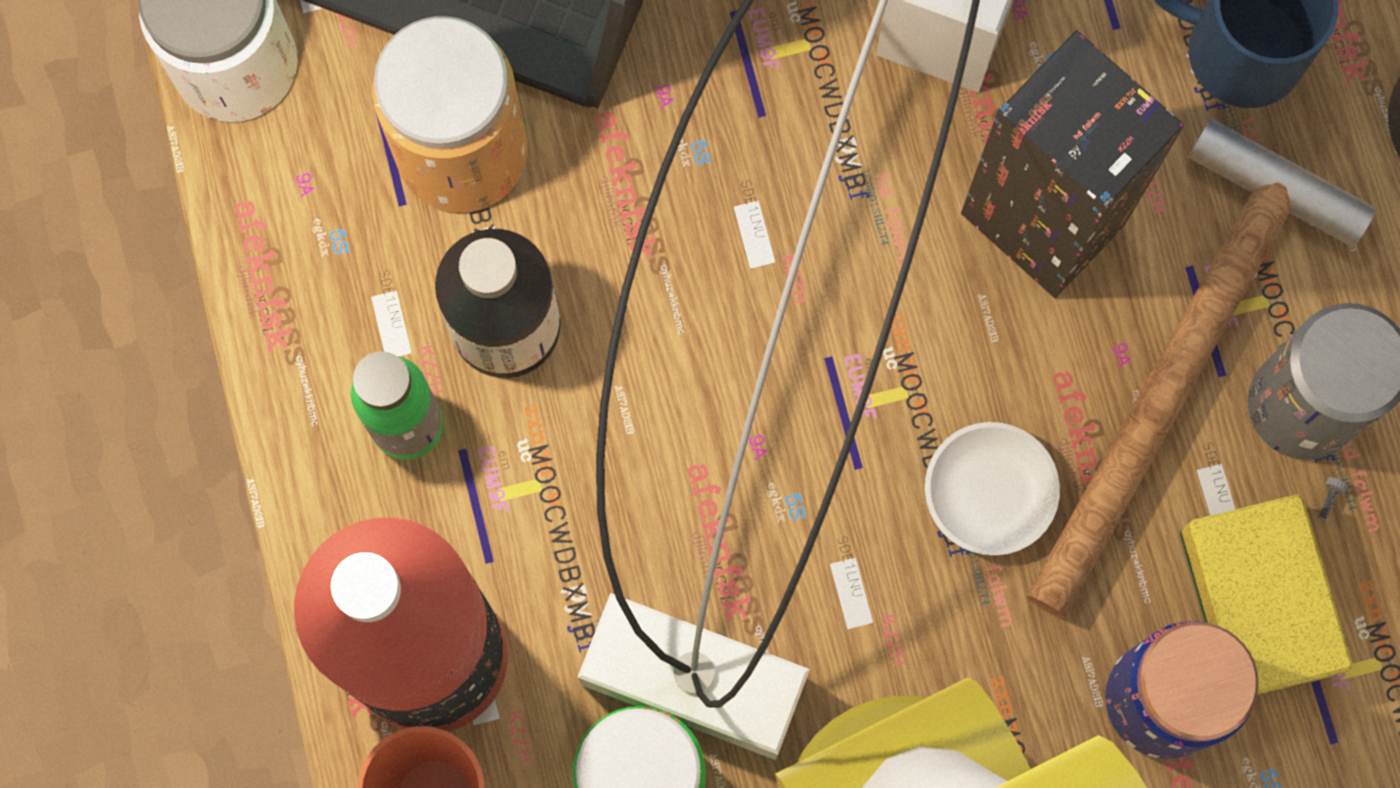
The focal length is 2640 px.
distance from camera to the jar seen at [450, 114]? (Unit: cm) A rough figure will do. Return JSON.
Answer: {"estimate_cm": 144}
Judging by depth only, is the bowl seen at [992, 488] nearer to the viewer than the bottle seen at [401, 624]? Return JSON.
Answer: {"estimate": false}
Given 300 centimeters, is the can seen at [1327, 382] nearer the camera than that? Return JSON.
Answer: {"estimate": true}
How far does the surface at [495, 119] lie from the point of view of this shot? (Unit: cm) A rough figure will do. Return JSON.
Answer: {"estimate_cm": 145}
